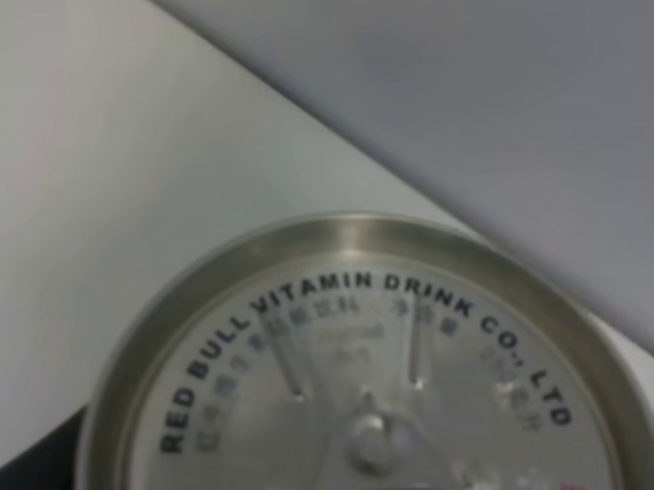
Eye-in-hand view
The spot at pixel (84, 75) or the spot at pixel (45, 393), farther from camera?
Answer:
spot at pixel (84, 75)
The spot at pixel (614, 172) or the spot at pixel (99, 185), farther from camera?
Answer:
spot at pixel (99, 185)
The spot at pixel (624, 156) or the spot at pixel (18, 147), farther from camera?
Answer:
spot at pixel (18, 147)
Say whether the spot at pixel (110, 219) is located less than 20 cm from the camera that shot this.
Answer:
No.
